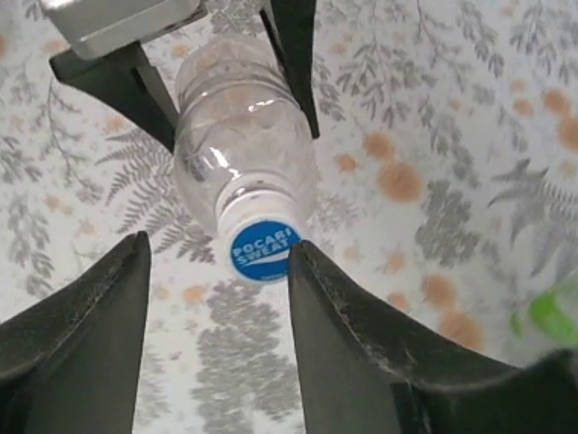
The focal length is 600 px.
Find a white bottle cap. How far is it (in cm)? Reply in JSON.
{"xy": [263, 222], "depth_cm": 19.3}
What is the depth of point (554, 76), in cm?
62.5
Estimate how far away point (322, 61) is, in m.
0.623
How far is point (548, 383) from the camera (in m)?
0.039
